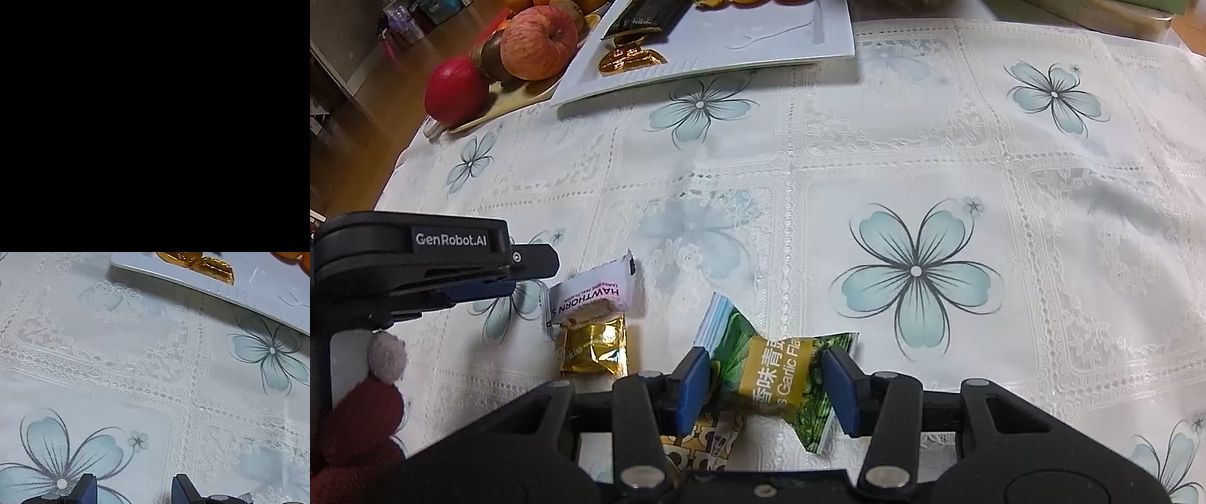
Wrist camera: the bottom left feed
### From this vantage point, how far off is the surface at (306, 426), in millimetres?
230 millimetres

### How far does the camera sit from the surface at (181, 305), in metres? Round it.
0.25 metres

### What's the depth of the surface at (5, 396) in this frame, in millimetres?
183 millimetres

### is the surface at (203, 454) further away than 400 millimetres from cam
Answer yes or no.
no

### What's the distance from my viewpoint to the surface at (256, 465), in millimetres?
203 millimetres

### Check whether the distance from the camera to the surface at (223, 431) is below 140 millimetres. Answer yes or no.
no

